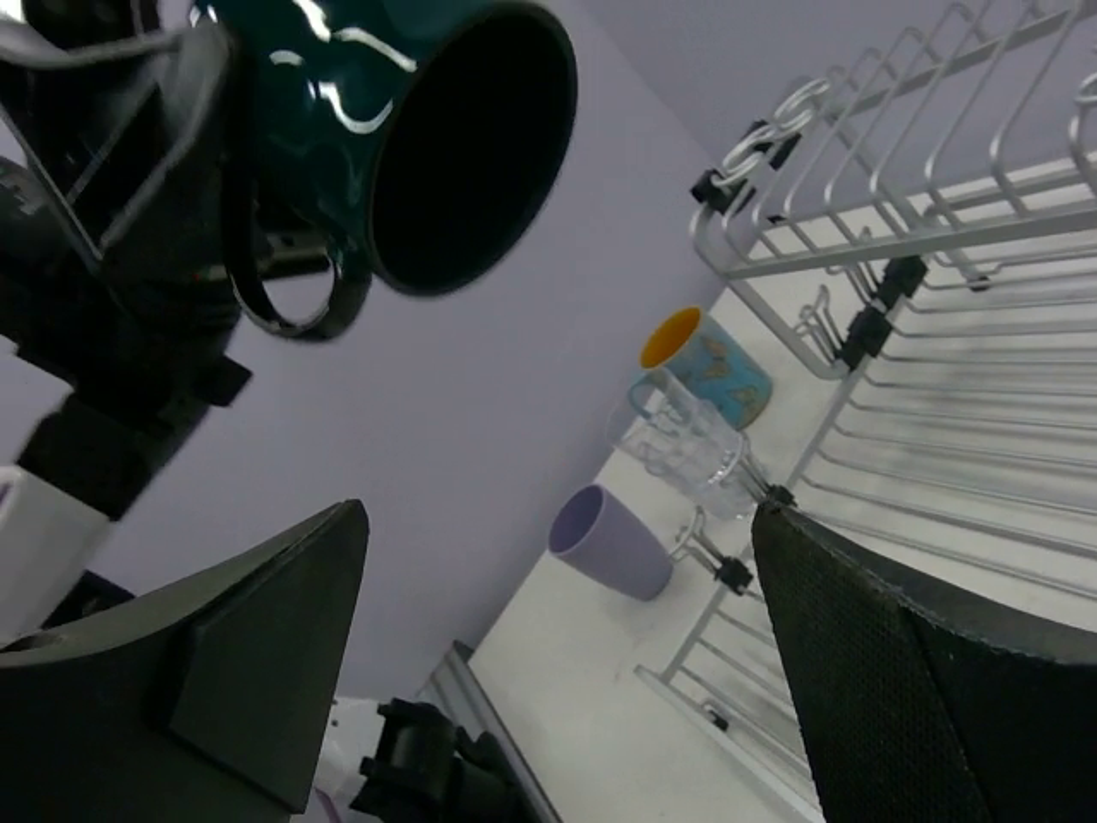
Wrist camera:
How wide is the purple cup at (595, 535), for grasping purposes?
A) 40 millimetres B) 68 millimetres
B)
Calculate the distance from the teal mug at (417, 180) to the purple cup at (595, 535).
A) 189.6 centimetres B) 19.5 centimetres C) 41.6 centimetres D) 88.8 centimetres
C)
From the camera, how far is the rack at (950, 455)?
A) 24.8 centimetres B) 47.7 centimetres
B)
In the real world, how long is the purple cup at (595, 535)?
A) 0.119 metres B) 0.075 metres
A)
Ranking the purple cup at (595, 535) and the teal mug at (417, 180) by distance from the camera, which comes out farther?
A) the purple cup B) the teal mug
A)
